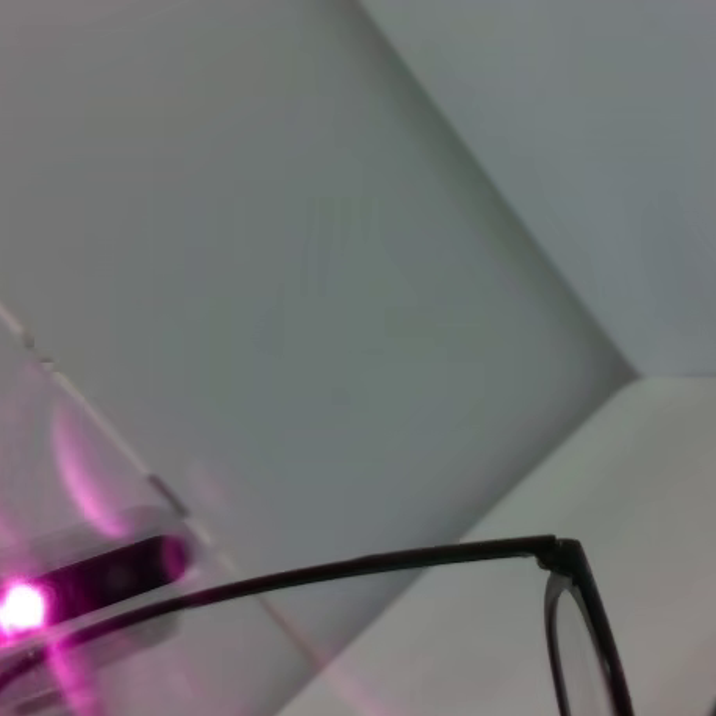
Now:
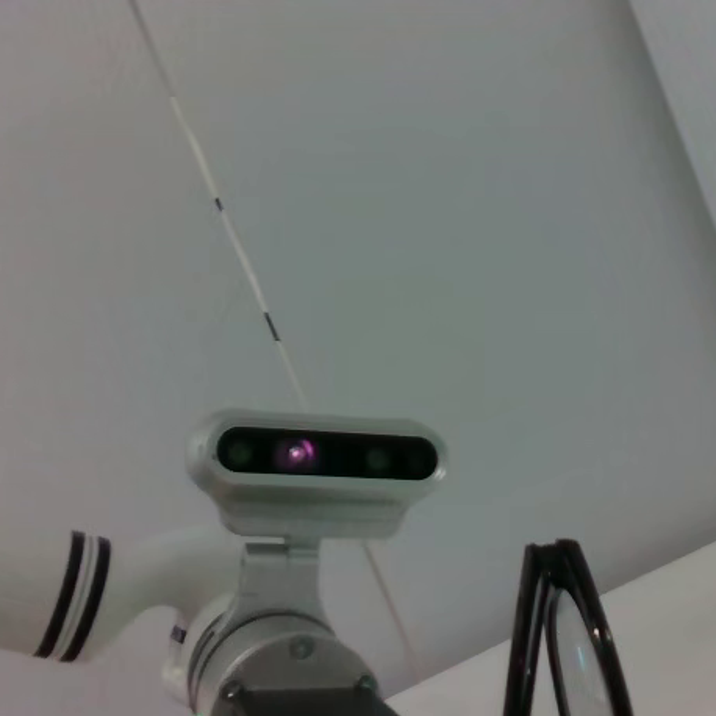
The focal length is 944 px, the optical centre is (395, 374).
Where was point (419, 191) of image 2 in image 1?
[163, 191]
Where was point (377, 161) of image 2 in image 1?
[108, 172]
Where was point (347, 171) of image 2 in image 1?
[78, 190]
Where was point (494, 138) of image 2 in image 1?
[225, 116]
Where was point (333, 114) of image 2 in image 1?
[44, 134]
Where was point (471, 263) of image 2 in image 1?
[241, 250]
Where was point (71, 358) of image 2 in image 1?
out of view
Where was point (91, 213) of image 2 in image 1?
out of view
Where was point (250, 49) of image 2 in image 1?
out of view
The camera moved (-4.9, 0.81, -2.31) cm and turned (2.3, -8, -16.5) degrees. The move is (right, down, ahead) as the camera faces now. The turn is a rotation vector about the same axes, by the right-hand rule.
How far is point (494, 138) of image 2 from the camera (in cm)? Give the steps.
Same point in image 1: (225, 116)
Lens distortion: small
Corrected for the turn = (225, 116) rotated by (-2.3, 8, 16.5) degrees = (431, 140)
Shift in x = 431 - 494 = -63 px
Pixels from centre = 431 - 395 = 36 px
Depth = (focal length * move right - pixels from centre * move ahead) / shift = (944 * (-4.9) - 36 * (-2.31)) / (-63) = (-4625.6 - (-83.16)) / (-63) = -4542.44 / (-63) = 72.1 cm
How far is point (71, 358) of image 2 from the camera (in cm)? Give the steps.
Same point in image 1: out of view, so can't triangulate
Estimated depth ≈ 67.1 cm
